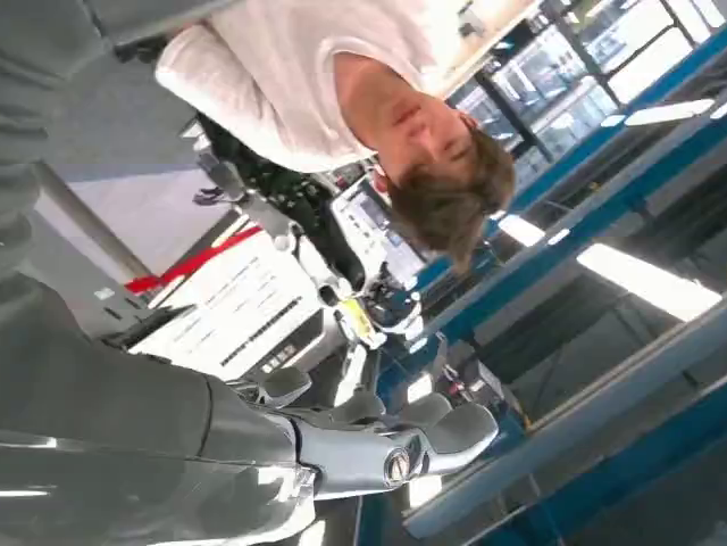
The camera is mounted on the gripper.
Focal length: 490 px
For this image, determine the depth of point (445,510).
2.539 metres

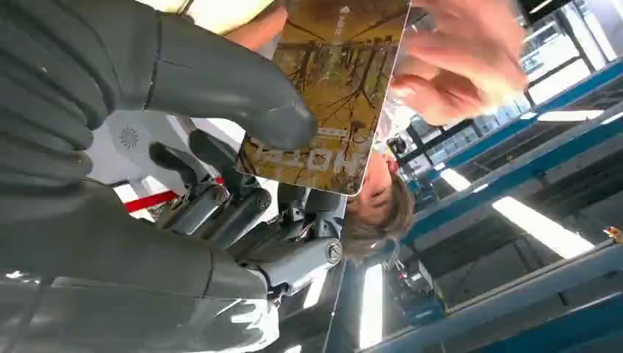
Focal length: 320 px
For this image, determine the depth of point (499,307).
2.249 metres

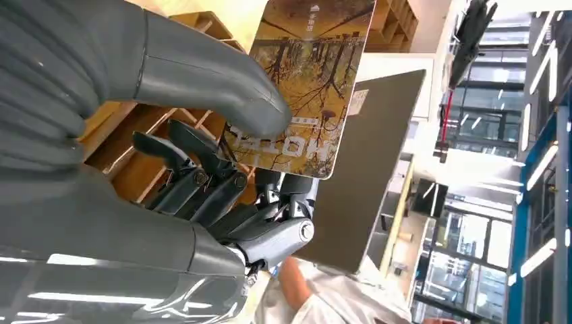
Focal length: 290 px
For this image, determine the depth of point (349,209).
0.379 metres

